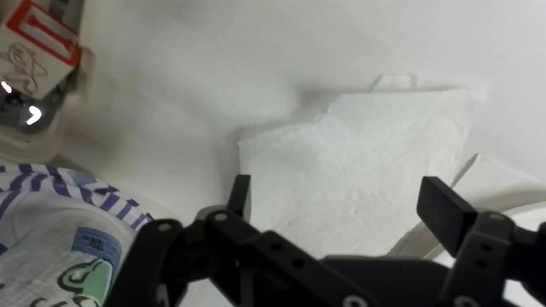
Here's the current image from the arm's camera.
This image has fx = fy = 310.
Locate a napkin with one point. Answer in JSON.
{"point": [354, 161]}

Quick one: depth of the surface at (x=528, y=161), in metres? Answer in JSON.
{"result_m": 0.234}

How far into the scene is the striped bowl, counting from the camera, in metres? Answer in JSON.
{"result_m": 0.182}

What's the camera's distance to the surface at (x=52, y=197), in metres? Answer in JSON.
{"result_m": 0.199}

